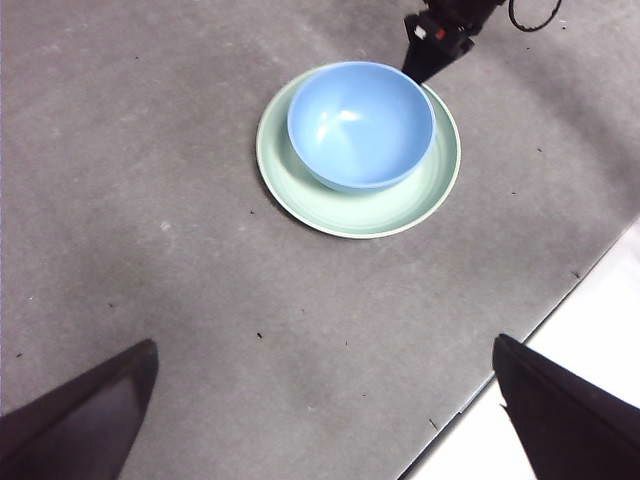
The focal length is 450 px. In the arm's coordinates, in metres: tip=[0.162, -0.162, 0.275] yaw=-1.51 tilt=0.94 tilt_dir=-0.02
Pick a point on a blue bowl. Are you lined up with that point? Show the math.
Blue bowl: pixel (361, 122)
Where the gripper would land if it went straight down: (291, 468)
Gap right in the picture ≈ 0.058 m
Gap up in the picture ≈ 0.324 m
Picture right, in the arm's axes = (cos(yaw), sin(yaw)) = (cos(-1.51), sin(-1.51)) = (0.061, -0.998)
Picture up, in the arm's axes = (-sin(yaw), cos(yaw)) = (0.998, 0.061)
Move = gap right × picture right + gap up × picture up = 0.058 × (0.061, -0.998) + 0.324 × (0.998, 0.061) = (0.327, -0.038) m
Goal = tip + move = (0.162, -0.162) + (0.327, -0.038) = (0.489, -0.200) m
Length of the move = √(0.327² + (-0.038)²) = 0.329 m
Lined up (within 0.02 m)? 0.329 ≥ 0.02, so no
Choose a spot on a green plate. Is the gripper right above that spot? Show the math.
Green plate: pixel (381, 214)
Where the gripper would land if it went straight down: (291, 468)
Gap right in the picture ≈ 0.079 m
Gap up in the picture ≈ 0.225 m
Picture right, in the arm's axes = (cos(yaw), sin(yaw)) = (cos(-1.51), sin(-1.51)) = (0.061, -0.998)
Picture up, in the arm's axes = (-sin(yaw), cos(yaw)) = (0.998, 0.061)
Move = gap right × picture right + gap up × picture up = 0.079 × (0.061, -0.998) + 0.225 × (0.998, 0.061) = (0.229, -0.065) m
Goal = tip + move = (0.162, -0.162) + (0.229, -0.065) = (0.391, -0.227) m
Length of the move = √(0.229² + (-0.065)²) = 0.238 m
Lined up (within 0.02 m)? 0.238 ≥ 0.02, so no
